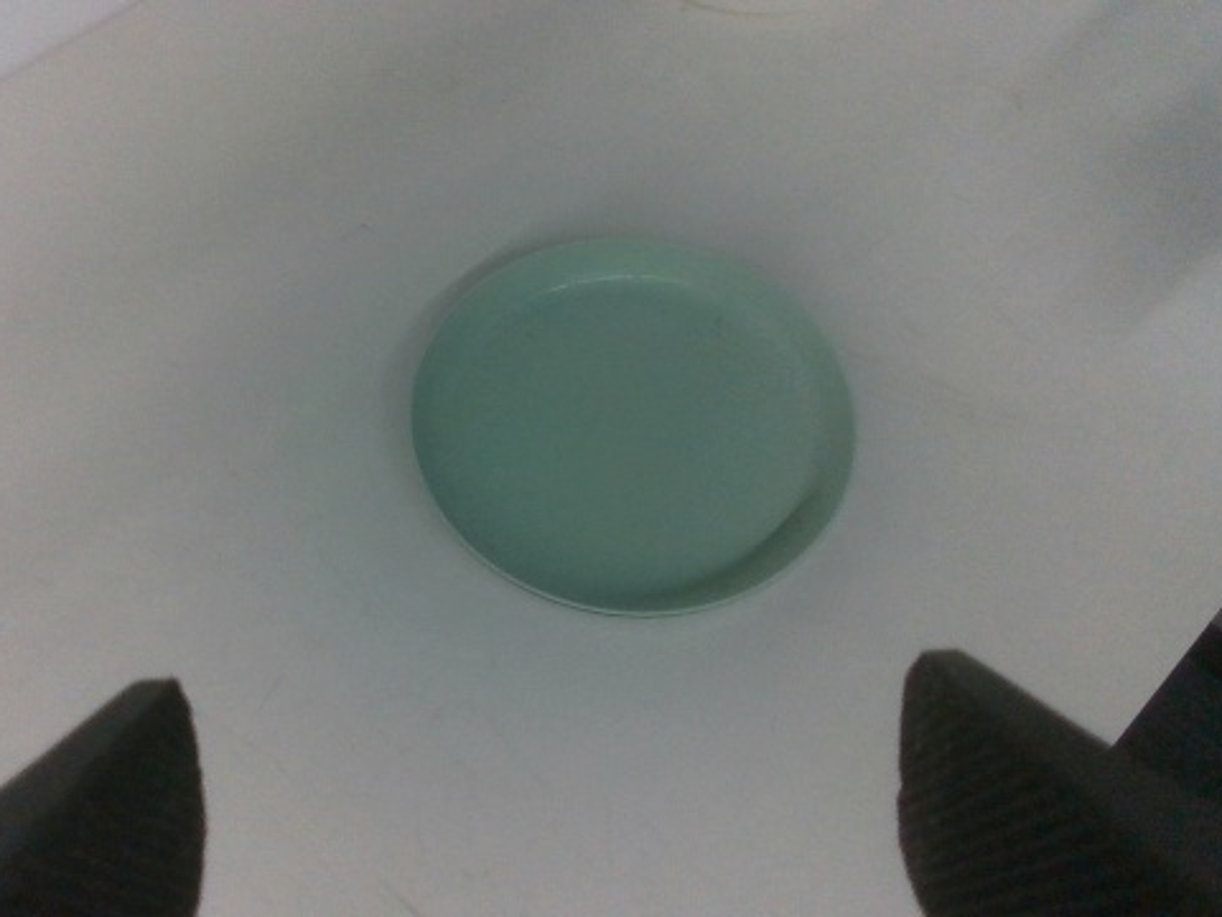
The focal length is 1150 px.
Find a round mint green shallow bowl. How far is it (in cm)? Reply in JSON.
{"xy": [637, 429], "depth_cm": 49.8}
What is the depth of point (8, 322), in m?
0.546
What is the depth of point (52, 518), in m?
0.489
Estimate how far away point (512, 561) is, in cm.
46.4
